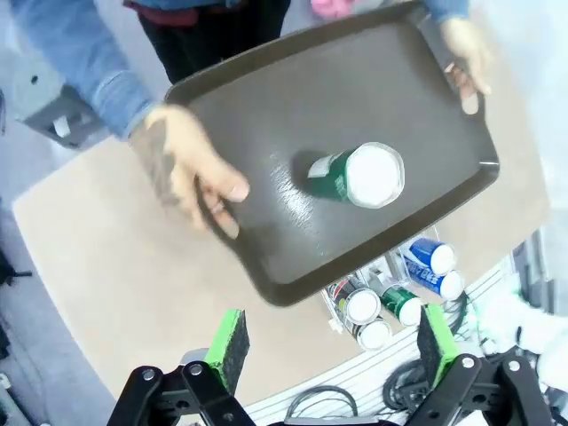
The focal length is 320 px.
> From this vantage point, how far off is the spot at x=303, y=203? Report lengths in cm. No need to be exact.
Roughly 43 cm.
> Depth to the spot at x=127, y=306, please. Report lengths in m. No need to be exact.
Roughly 0.54 m.
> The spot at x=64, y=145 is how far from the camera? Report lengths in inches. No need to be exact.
Roughly 49 in.
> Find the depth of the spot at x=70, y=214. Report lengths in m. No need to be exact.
Roughly 0.51 m.
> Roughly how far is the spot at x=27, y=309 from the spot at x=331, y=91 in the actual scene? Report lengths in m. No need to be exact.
Roughly 1.84 m.
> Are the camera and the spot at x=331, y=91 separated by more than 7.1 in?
Yes.
